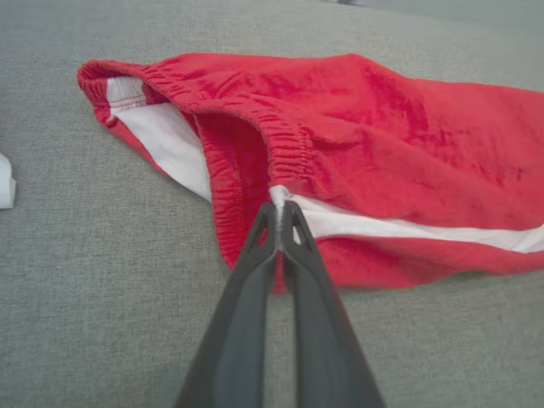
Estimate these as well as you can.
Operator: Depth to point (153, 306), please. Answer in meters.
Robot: 0.141 m.
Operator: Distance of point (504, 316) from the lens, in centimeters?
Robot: The camera is 17.3 cm from point (504, 316).
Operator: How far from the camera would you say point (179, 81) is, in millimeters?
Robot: 162 mm or so.
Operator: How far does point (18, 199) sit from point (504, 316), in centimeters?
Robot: Approximately 29.9 cm.
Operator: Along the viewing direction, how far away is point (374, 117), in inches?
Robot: 7.0 in, roughly.
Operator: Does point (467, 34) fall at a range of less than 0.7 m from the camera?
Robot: Yes
